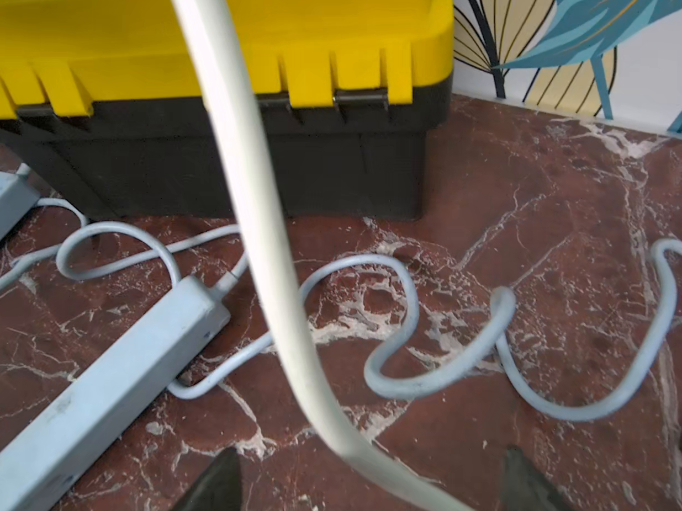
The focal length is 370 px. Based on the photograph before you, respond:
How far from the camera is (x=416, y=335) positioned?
26.2 cm

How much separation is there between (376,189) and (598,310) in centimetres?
17.8

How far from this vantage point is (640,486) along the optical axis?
19.2cm

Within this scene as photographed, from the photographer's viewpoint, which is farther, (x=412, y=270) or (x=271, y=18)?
(x=412, y=270)

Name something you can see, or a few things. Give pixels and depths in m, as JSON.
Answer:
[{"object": "yellow-and-black toolbox", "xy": [167, 41], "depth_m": 0.212}]

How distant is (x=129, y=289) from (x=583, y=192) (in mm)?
396

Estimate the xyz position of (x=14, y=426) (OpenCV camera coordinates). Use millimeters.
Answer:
(-229, 113, 280)

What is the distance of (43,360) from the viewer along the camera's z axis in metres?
0.31

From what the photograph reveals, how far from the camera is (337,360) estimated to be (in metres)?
0.26

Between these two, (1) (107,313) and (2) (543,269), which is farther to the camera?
(1) (107,313)

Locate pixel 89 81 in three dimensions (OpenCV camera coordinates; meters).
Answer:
(-0.149, -0.097, 0.233)

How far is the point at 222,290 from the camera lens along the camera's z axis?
10.50 inches

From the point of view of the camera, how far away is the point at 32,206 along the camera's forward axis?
1.315ft

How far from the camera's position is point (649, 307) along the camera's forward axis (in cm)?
24.2

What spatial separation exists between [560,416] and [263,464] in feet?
0.58

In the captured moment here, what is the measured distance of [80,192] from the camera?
0.35m

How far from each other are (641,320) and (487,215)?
128mm

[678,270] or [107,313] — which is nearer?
[678,270]
